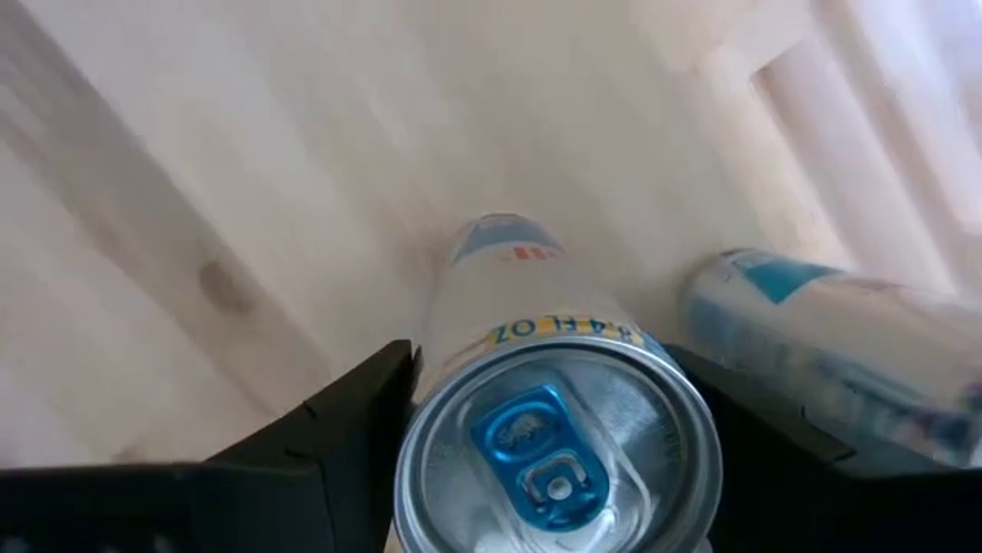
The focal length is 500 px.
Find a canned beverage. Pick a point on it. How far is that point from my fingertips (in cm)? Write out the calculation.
Where the fingertips would meet: at (548, 360), depth ~ 10.9 cm
Canned beverage: at (560, 453), depth ~ 7.6 cm
Ahead = object depth - fingertip depth = 7.6 - 10.9 = -3.3 cm
Right of the fingertips ~ -0.1 cm
Down from the fingertips ~ 0.9 cm
Straight-line distance = sqrt(ahead**2 + right**2 + down**2) = sqrt((-3.3)**2 + (-0.1)**2 + 0.9**2) = 3.4 cm
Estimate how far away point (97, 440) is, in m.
0.27
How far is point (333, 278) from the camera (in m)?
0.22
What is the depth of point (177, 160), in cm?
20.4
